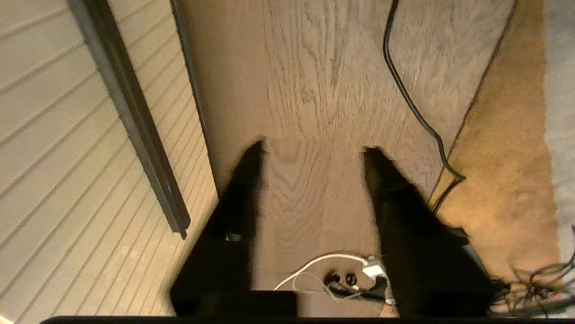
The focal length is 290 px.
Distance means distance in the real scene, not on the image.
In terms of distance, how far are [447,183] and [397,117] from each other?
0.730 ft

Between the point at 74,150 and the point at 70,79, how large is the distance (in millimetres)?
48

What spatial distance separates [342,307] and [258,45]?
3.075ft

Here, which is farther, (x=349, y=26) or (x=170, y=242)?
(x=349, y=26)

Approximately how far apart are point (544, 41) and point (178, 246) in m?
0.601

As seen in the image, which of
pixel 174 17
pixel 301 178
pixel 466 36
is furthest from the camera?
pixel 301 178

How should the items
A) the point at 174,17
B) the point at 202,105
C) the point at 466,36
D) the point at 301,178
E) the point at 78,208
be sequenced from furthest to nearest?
the point at 301,178 > the point at 202,105 > the point at 466,36 > the point at 174,17 > the point at 78,208

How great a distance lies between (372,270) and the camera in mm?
842

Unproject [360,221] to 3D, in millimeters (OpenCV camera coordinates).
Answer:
(187, 144, 749)

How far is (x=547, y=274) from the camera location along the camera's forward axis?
0.825 m

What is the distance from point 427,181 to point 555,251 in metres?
0.453

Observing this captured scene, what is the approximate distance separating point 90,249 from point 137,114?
0.115 m

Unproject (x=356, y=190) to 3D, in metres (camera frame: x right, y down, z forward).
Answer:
(0.159, 0.057, 0.675)

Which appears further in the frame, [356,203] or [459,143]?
[356,203]

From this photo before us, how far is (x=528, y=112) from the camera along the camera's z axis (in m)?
0.510

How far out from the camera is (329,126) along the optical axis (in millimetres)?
563

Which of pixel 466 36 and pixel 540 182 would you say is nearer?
pixel 466 36

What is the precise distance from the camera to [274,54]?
0.474m

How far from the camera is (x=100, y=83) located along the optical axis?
222 millimetres

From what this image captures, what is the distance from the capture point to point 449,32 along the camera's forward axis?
0.434 metres

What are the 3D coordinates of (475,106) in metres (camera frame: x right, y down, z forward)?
(0.331, -0.103, 0.511)

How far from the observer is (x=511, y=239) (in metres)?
0.752

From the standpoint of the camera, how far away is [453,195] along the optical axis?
66.6 centimetres
